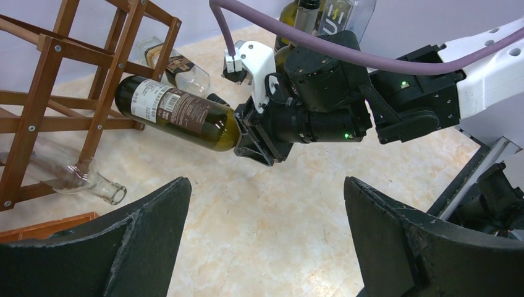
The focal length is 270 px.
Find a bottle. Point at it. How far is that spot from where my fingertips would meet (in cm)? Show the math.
Where the fingertips would meet: pixel (266, 183), depth ~ 14.9 cm
Bottle: pixel (184, 114), depth ~ 39.0 cm
Forward = object depth - fingertip depth = 39.0 - 14.9 = 24.1 cm
Right of the fingertips ~ -12.0 cm
Down from the fingertips ~ -6.9 cm
Total distance = sqrt(forward**2 + right**2 + down**2) = sqrt(24.1**2 + (-12.0)**2 + (-6.9)**2) = 27.8 cm
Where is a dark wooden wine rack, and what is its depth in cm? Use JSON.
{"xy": [57, 46], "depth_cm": 31.5}
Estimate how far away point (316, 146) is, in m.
0.576
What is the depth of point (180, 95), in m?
0.405
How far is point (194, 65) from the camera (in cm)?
58.6
